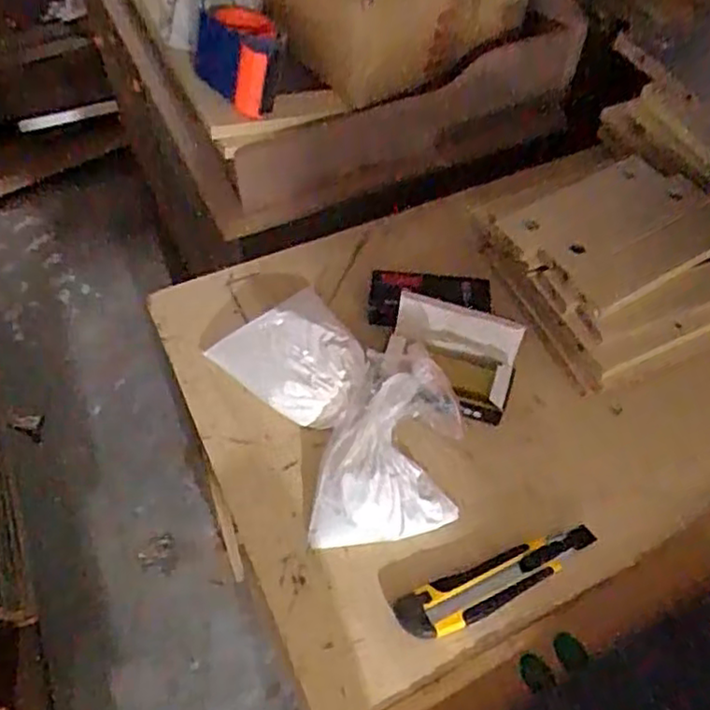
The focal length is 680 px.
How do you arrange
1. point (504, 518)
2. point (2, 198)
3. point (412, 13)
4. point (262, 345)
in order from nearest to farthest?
1. point (504, 518)
2. point (262, 345)
3. point (412, 13)
4. point (2, 198)

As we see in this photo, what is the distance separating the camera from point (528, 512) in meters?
0.587

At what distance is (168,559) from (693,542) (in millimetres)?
1067

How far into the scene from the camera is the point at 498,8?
81.3 centimetres

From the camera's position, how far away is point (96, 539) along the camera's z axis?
1469 mm

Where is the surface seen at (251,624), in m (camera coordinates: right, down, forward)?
(-0.199, 0.520, 1.317)

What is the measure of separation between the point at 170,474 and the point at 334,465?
1.065m

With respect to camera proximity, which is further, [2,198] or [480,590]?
[2,198]

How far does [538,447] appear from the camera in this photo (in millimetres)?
631

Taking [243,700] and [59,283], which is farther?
[59,283]

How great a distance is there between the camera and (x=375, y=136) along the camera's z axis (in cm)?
83.6

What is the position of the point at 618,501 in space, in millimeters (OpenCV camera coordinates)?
(232, 129, 600)

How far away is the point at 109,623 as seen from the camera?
1326 millimetres

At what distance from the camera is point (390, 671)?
1.716 ft

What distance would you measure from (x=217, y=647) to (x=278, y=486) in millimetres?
839

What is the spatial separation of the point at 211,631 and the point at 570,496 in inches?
37.19

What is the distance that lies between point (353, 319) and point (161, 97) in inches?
23.77

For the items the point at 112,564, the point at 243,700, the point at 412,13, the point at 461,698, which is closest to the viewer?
the point at 461,698

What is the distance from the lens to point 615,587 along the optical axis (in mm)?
558

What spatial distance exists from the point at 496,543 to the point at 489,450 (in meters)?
0.085

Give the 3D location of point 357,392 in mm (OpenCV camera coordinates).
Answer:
(2, 34, 613)

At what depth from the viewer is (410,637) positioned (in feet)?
1.757
